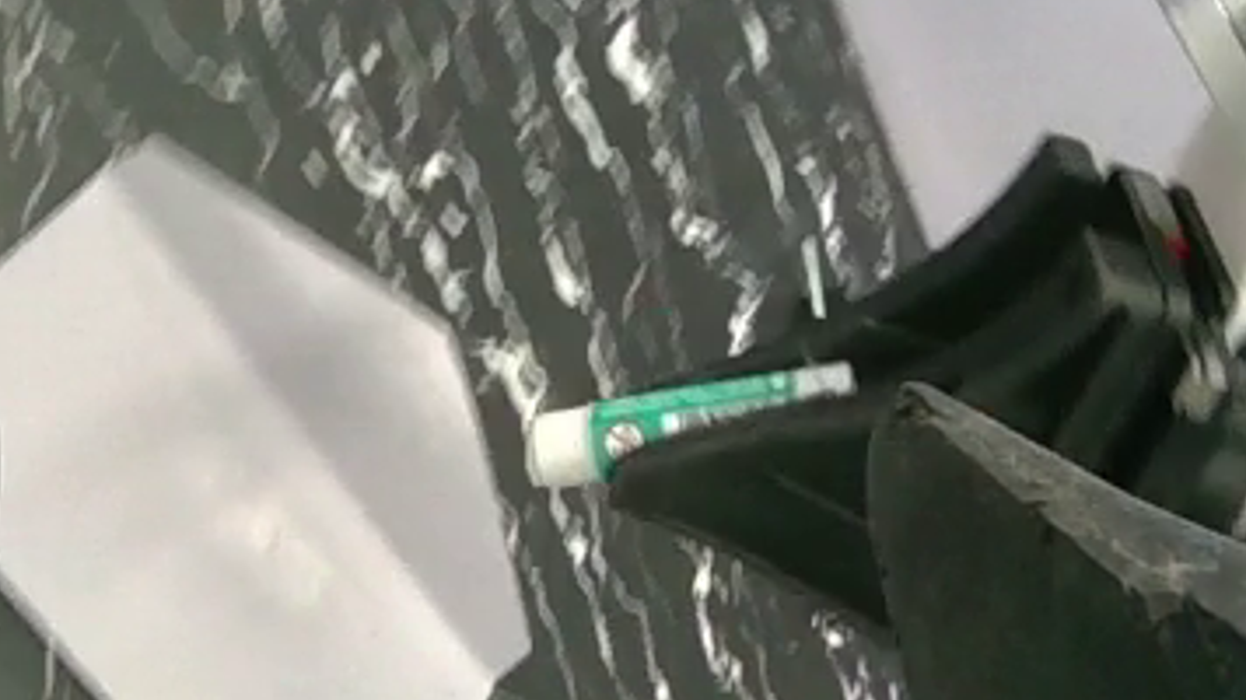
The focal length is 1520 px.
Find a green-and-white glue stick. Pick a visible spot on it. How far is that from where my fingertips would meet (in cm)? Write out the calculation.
Where the fingertips would meet: at (424, 397), depth ≈ 14.9 cm
Green-and-white glue stick: at (582, 439), depth ≈ 35.0 cm
Forward = object depth - fingertip depth = 35.0 - 14.9 = 20.1 cm
Right of the fingertips ≈ 3.3 cm
Down from the fingertips ≈ 3.4 cm
Straight-line distance = √(forward² + right² + down²) = √(20.1² + 3.3² + 3.4²) = 20.7 cm
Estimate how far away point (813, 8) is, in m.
0.861
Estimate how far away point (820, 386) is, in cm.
33.6
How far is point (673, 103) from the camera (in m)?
0.721
